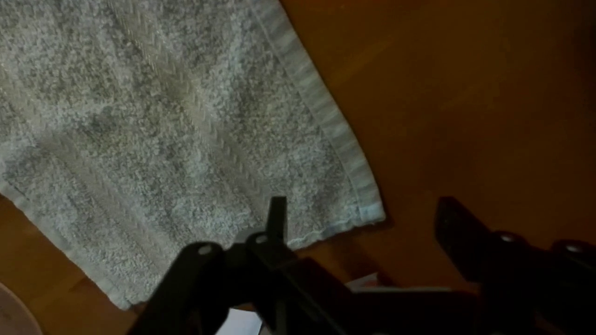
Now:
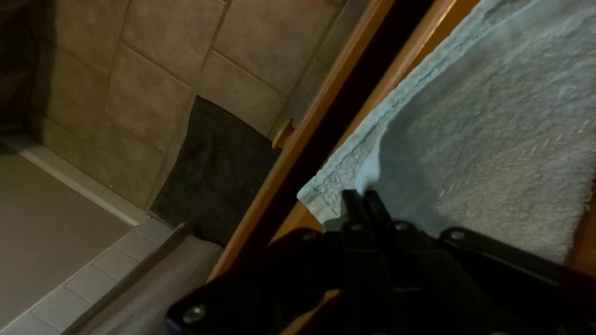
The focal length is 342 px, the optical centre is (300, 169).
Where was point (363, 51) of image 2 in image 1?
out of view
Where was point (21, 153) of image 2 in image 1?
out of view
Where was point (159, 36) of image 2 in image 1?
out of view
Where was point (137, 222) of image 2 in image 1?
out of view
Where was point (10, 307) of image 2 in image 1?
out of view
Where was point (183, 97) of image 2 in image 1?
out of view
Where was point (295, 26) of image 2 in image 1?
out of view
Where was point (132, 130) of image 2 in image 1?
out of view
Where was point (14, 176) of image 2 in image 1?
out of view
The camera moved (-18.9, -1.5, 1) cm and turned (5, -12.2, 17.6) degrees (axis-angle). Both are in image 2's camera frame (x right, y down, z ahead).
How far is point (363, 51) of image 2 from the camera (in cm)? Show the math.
Same point in image 1: out of view, so can't triangulate
Depth by eye ≈ 29.4 cm
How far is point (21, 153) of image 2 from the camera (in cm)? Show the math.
Same point in image 1: out of view, so can't triangulate
Depth by eye ≈ 149.2 cm
